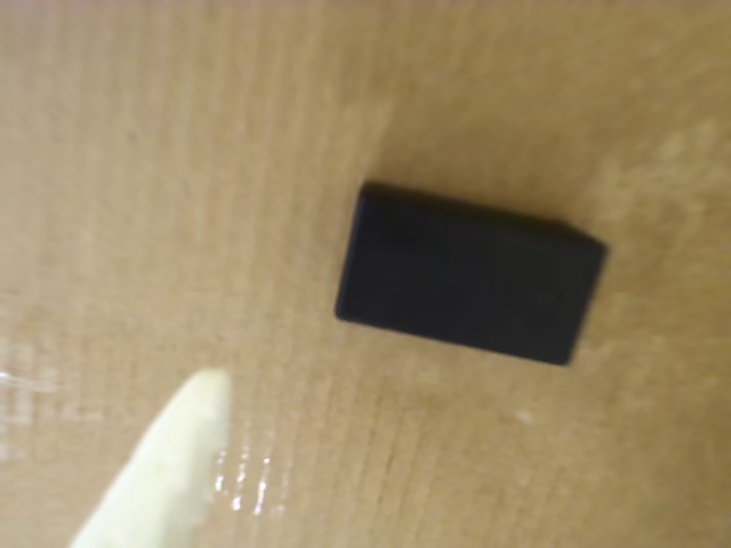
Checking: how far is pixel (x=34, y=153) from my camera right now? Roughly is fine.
Maybe 0.15 metres.

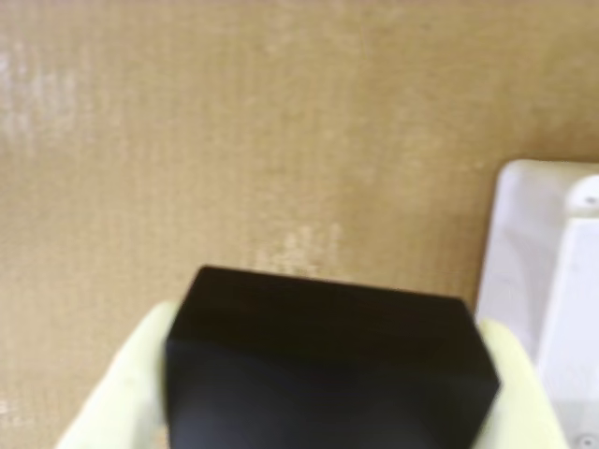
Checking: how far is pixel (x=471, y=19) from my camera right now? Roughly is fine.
Maybe 0.23 metres.

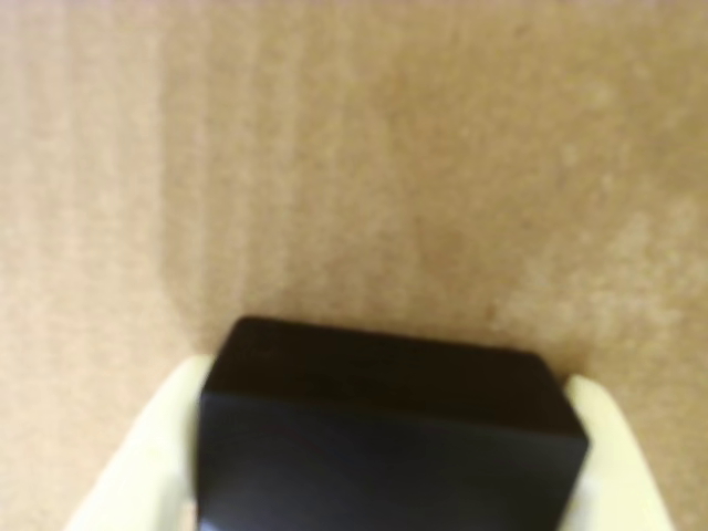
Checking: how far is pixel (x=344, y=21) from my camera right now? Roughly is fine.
Maybe 0.09 metres.

